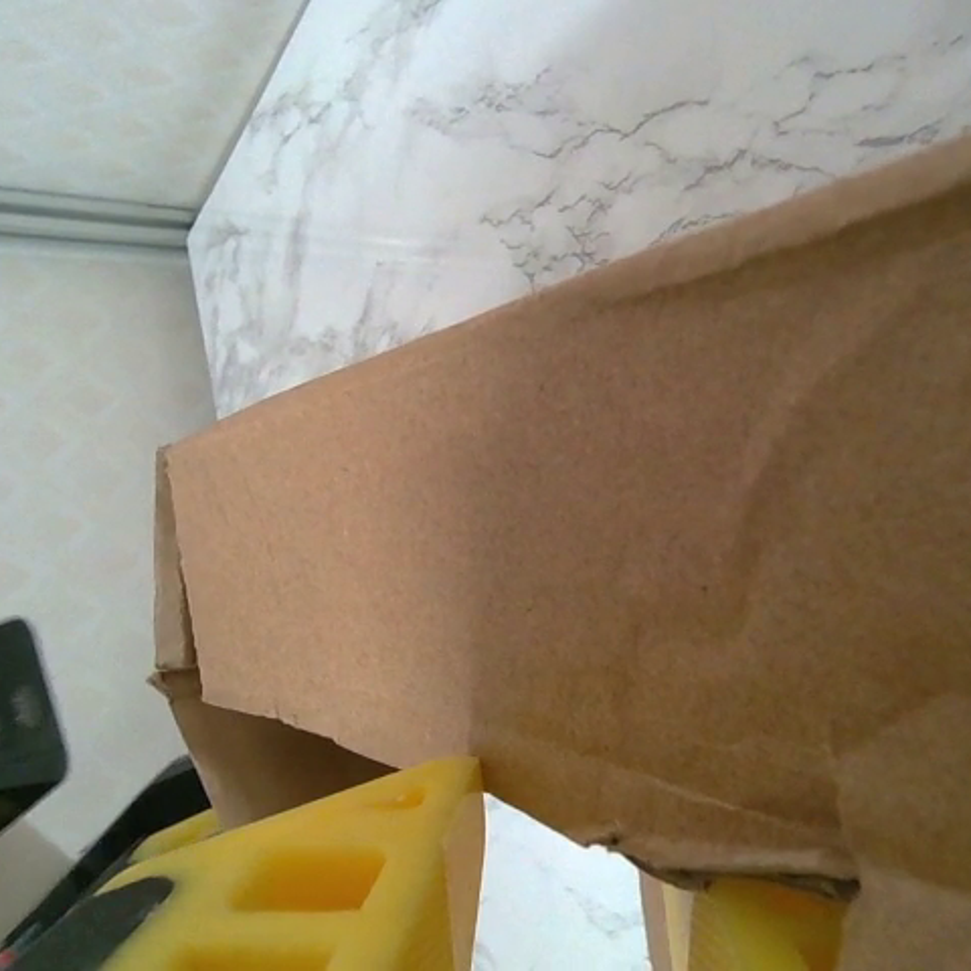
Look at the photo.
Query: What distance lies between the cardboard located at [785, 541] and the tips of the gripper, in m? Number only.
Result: 0.048
